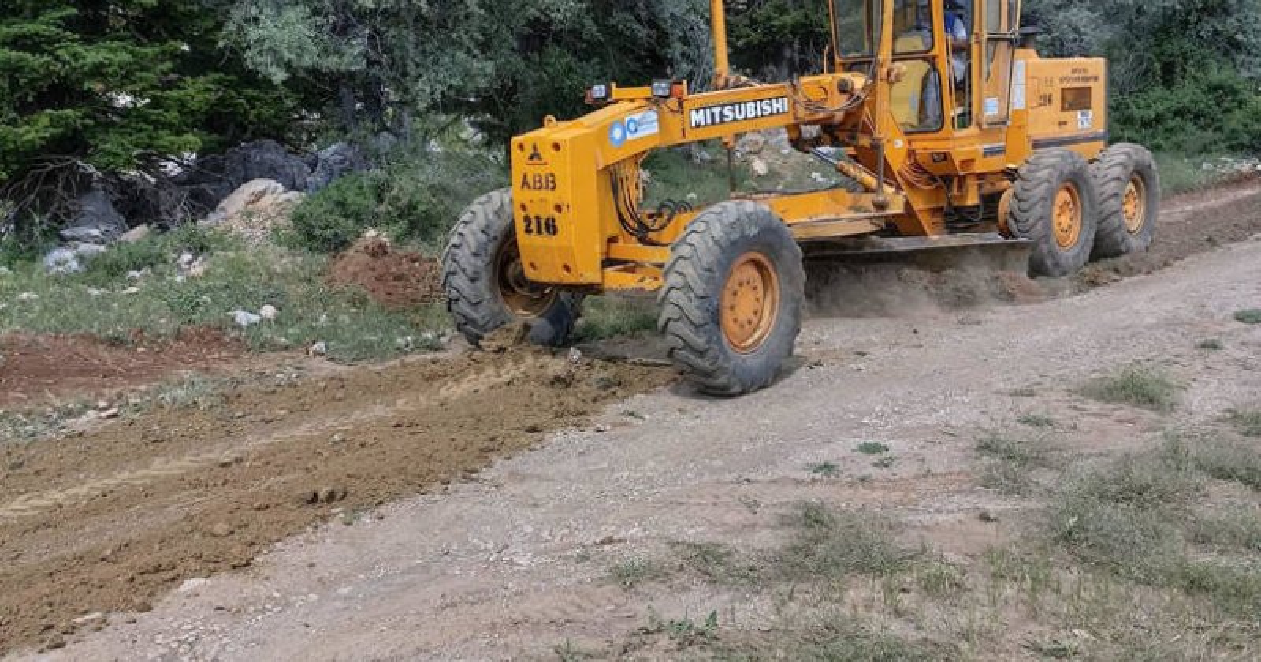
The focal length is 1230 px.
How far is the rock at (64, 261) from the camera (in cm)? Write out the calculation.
Endpoints: (42, 260), (81, 260)
Actual size ≈ 36.6 cm
Size in pixels = 81 - 42 = 39 px
Depth = focal length · actual size / size in pixels = 1230 · 36.6 / 39 = 1154.3 cm
